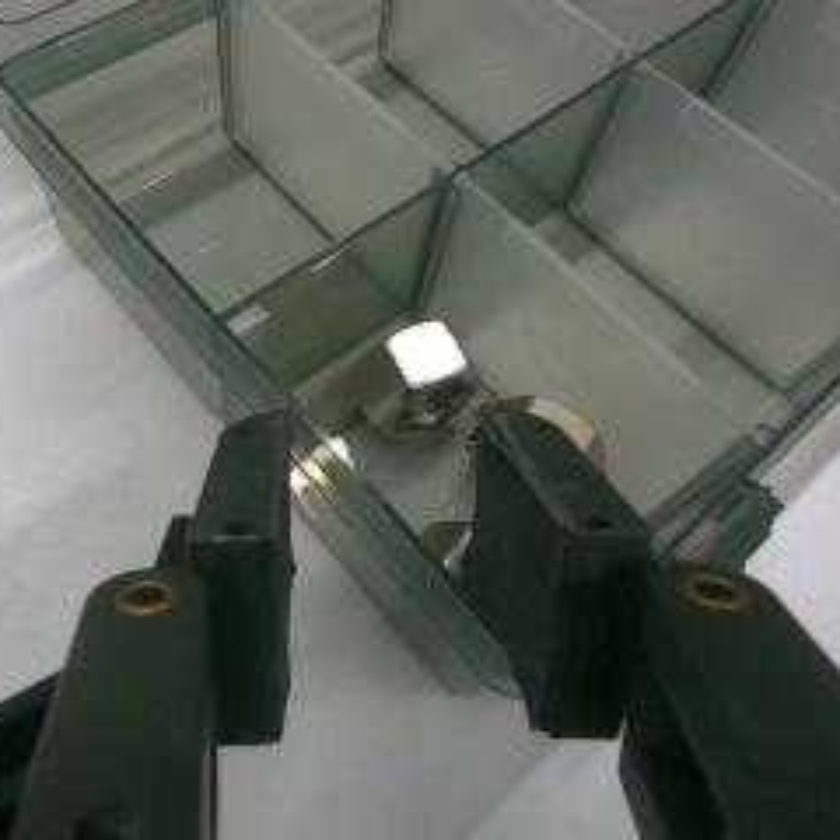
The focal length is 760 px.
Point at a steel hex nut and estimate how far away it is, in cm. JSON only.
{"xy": [414, 376], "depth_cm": 12.3}
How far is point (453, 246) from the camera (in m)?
0.136
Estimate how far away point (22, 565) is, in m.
0.133
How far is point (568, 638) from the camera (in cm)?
7.0
